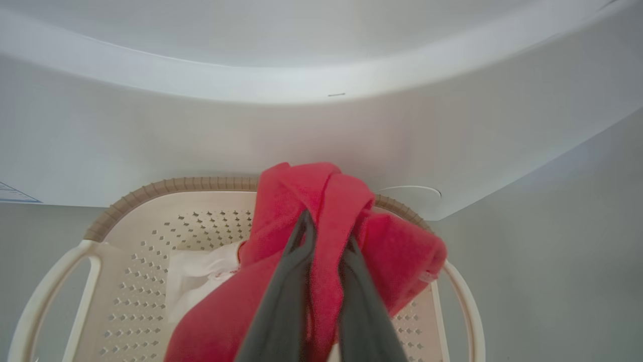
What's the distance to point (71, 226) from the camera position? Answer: Point (71, 226) sits about 32.6 centimeters away.
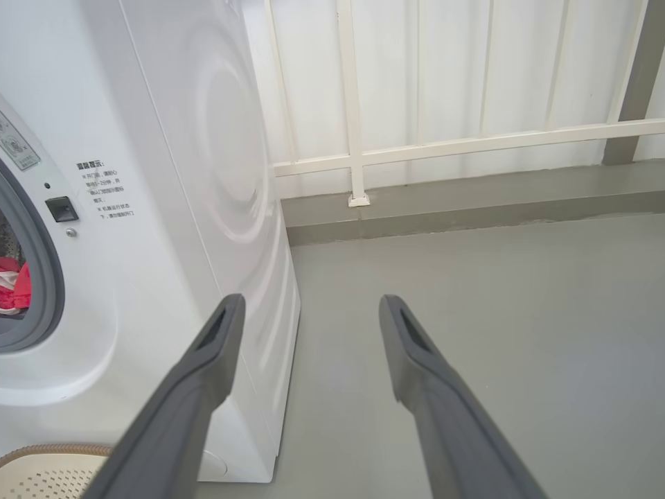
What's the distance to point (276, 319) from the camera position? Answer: Point (276, 319) sits about 57.8 centimeters away.
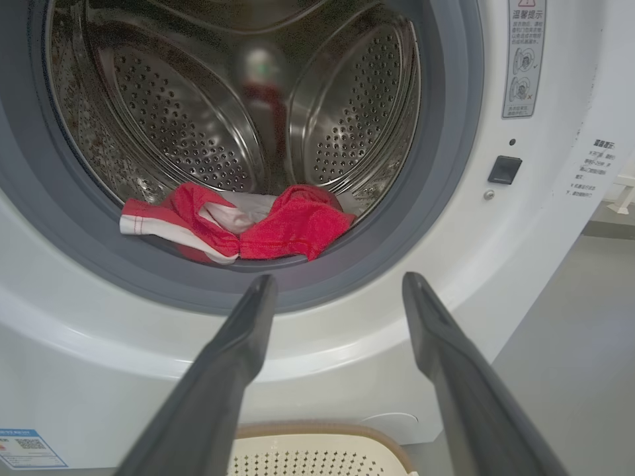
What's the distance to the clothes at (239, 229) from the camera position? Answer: The clothes at (239, 229) sits about 33.8 centimeters away.
